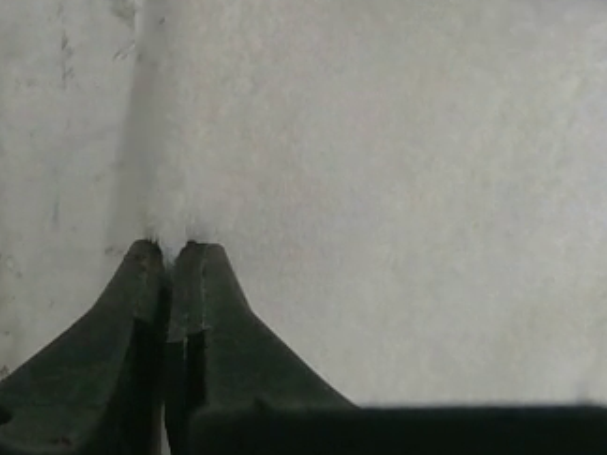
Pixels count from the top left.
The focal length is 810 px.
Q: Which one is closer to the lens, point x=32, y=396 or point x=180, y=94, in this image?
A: point x=32, y=396
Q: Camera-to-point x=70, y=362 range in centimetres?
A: 8.8 cm
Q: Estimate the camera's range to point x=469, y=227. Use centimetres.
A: 19.8 cm
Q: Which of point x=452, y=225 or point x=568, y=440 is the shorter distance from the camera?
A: point x=568, y=440
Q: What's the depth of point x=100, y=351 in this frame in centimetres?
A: 9.1 cm
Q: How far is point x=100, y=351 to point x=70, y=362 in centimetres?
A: 0.4 cm
